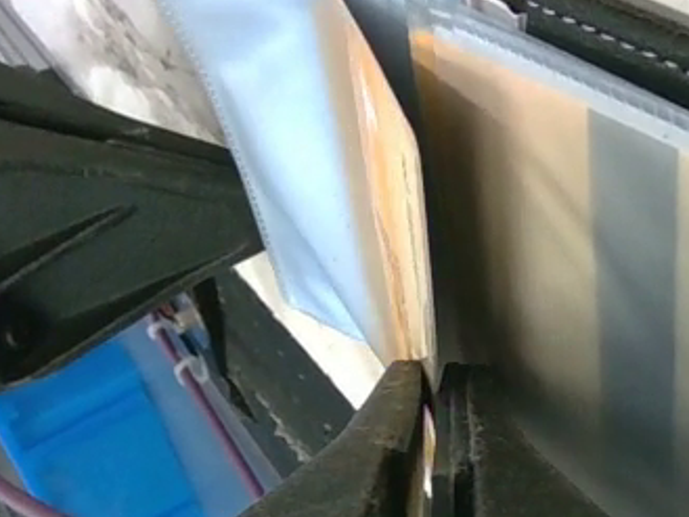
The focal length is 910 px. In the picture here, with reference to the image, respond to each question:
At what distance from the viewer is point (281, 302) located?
0.288 meters

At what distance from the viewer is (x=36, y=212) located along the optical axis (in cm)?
20.5

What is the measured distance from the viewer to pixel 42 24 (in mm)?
448

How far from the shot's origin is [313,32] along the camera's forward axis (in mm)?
152

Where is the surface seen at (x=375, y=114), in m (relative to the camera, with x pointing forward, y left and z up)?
(0.137, -0.005, 0.022)

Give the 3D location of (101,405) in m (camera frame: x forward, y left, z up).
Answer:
(0.762, 0.191, -0.118)

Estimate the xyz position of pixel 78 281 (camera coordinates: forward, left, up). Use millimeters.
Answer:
(218, 59, -5)

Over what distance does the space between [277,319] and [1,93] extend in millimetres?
121

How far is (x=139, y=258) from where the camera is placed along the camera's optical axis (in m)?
0.214

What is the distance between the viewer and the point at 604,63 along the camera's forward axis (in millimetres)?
98

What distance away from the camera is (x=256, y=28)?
0.165 metres

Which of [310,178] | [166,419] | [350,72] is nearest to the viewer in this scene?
[350,72]

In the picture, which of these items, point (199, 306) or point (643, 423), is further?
point (199, 306)

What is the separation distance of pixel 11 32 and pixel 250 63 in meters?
0.428

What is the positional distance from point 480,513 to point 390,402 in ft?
0.127

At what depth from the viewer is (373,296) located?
0.173 meters

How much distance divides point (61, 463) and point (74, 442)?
0.019m

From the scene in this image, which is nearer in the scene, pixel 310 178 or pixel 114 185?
pixel 310 178

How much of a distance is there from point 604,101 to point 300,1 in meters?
0.070

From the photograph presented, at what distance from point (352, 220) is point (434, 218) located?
29 millimetres

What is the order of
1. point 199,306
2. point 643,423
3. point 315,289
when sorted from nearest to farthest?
1. point 643,423
2. point 315,289
3. point 199,306

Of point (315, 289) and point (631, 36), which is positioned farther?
point (315, 289)

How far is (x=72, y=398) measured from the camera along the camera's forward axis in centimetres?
74.9
